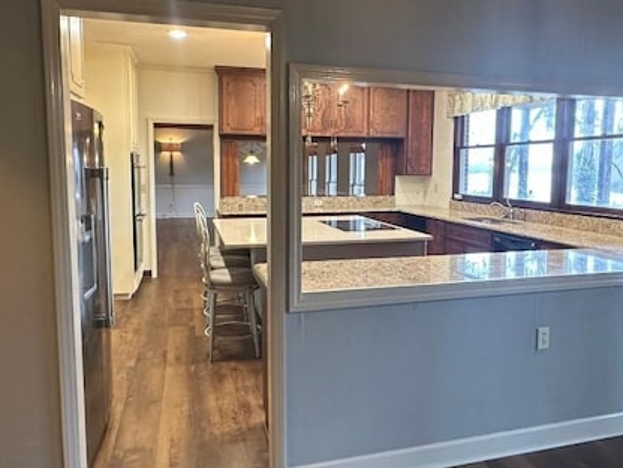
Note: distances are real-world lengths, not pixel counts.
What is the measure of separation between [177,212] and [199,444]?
11.0 meters

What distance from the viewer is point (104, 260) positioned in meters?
2.87

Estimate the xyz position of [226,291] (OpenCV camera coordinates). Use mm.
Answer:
(-652, 446, 4099)

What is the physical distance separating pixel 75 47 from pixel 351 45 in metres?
1.34

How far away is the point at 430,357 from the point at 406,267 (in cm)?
53

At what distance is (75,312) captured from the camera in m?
2.09

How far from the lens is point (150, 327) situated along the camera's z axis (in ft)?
15.6

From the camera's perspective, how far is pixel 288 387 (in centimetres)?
230

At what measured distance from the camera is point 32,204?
6.50 ft

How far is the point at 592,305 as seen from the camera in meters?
2.66

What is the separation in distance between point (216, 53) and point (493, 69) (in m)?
4.04

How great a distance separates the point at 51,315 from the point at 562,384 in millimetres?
2438

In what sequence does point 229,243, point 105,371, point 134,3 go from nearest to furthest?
point 134,3 → point 105,371 → point 229,243

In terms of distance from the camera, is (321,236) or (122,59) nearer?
(321,236)

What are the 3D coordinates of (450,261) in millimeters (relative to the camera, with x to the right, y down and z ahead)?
(819, 161, 2990)

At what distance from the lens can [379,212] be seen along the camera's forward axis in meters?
6.75

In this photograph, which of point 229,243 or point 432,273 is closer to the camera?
point 432,273

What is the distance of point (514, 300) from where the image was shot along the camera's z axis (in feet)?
8.35

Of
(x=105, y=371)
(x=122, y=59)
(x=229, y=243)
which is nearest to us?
(x=105, y=371)

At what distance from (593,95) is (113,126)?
4881 millimetres

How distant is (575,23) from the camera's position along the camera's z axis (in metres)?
2.41

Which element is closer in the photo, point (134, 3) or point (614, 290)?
point (134, 3)

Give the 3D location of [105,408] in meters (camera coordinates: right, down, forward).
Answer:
(-1.13, 0.96, 2.97)
